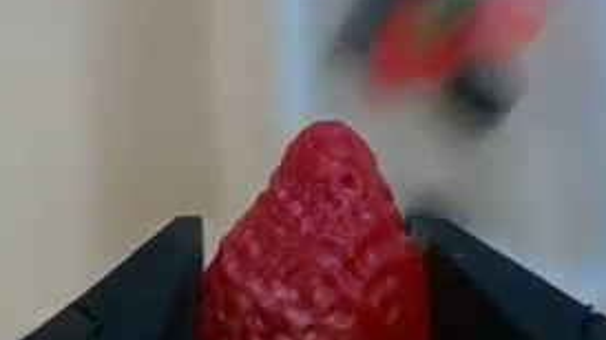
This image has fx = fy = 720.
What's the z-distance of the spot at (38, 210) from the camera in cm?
25.1 centimeters

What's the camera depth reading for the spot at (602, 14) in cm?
30.3 centimeters

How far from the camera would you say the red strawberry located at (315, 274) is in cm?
8.3 centimeters

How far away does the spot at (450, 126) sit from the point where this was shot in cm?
28.7 centimeters

